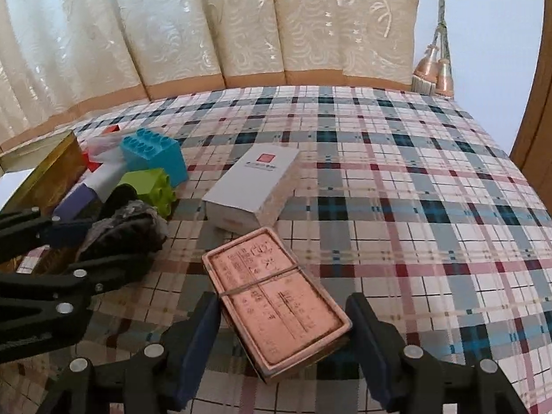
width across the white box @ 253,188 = 5.0 cm.
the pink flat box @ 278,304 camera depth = 11.1 cm.
